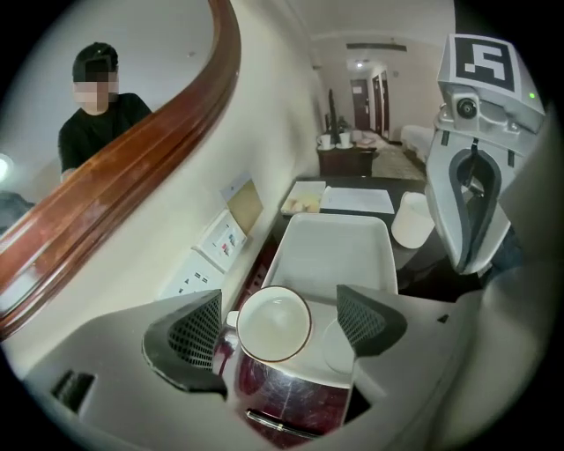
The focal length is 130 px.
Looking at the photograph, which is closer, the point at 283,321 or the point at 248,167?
the point at 283,321

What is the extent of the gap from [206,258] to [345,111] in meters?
3.934

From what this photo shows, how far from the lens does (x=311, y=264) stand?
255mm

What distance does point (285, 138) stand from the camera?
469 mm

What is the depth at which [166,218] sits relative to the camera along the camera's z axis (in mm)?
146

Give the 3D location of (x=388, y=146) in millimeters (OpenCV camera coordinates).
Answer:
(2642, -1878, 2450)

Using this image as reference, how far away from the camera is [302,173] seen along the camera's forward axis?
2.193ft

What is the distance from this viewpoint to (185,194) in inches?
6.62

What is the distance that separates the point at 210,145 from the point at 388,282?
15.50 inches

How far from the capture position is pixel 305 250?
28.2 centimetres

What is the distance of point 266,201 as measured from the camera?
0.371m

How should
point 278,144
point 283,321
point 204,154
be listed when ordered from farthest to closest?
point 278,144 → point 204,154 → point 283,321

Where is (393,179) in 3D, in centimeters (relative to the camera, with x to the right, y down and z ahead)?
(44.2, -17.2, 41.2)

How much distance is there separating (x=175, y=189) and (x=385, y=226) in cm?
39.5

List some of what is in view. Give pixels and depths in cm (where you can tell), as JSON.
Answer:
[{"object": "pen", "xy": [277, 425]}, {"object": "cup", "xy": [273, 324], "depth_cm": 11.3}]

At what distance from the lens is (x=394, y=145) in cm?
245.8

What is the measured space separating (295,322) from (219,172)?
0.252m

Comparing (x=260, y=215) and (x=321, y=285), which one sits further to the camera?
(x=260, y=215)
